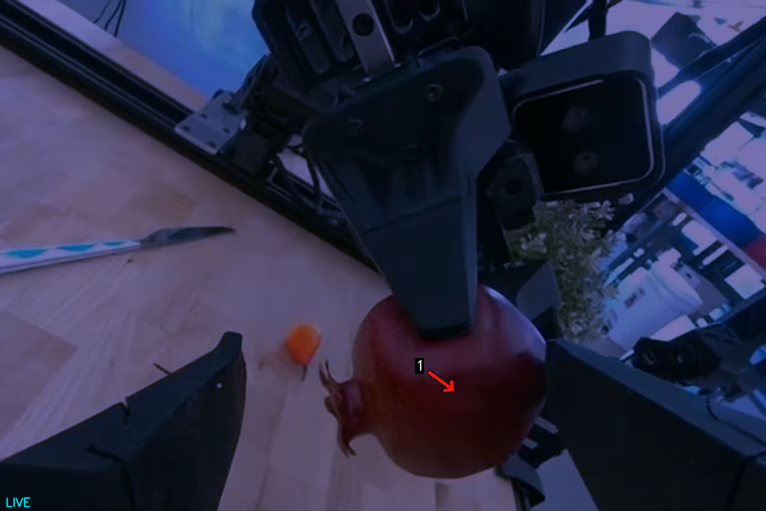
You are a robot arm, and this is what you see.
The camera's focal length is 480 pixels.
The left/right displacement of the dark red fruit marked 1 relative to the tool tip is 0.012 meters right.
